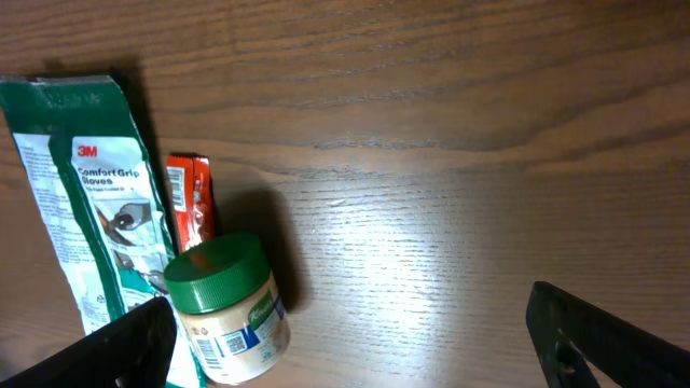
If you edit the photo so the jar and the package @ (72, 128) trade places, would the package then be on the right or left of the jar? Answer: right
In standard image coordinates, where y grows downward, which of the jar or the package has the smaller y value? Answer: the package
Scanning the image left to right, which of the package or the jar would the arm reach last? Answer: the jar
